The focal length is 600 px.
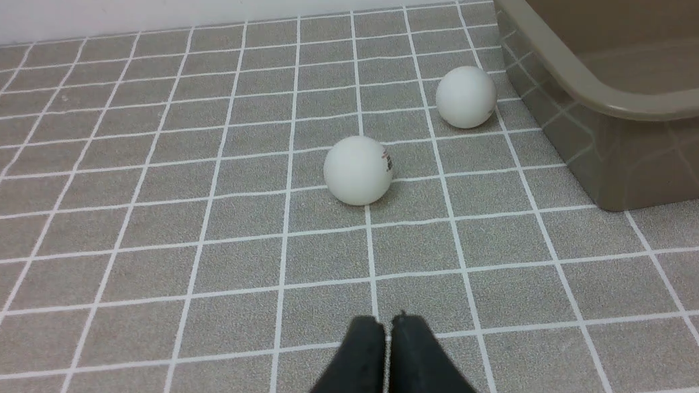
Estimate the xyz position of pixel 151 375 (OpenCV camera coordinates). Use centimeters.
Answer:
(-9.0, 8.2, 28.0)

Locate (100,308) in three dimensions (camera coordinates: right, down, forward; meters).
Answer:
(-0.127, 0.057, 0.314)

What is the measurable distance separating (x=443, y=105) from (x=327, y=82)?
0.362 ft

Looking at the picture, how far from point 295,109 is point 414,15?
177mm

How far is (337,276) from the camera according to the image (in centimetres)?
31.7

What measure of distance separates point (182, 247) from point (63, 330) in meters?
0.072

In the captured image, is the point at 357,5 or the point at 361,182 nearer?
the point at 361,182

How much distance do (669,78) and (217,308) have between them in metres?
0.352

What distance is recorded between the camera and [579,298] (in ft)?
0.961

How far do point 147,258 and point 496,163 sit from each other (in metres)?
0.215

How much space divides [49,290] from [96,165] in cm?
10.8

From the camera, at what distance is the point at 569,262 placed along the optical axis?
312 millimetres

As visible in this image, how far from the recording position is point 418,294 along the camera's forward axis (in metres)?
0.303

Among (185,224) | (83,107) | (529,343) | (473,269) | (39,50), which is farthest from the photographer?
(39,50)

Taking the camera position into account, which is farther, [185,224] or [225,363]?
[185,224]

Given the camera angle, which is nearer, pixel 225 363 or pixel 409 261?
pixel 225 363

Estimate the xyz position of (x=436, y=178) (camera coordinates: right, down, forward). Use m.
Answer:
(0.054, -0.011, 0.372)

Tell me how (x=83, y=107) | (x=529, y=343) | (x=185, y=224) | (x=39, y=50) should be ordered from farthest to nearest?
(x=39, y=50) > (x=83, y=107) > (x=185, y=224) > (x=529, y=343)

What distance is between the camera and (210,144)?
1.370ft

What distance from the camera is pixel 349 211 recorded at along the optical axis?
1.164 ft

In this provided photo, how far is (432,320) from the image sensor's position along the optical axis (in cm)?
29.0

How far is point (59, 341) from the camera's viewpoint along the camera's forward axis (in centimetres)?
30.0

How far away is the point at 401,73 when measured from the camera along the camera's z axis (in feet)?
1.549
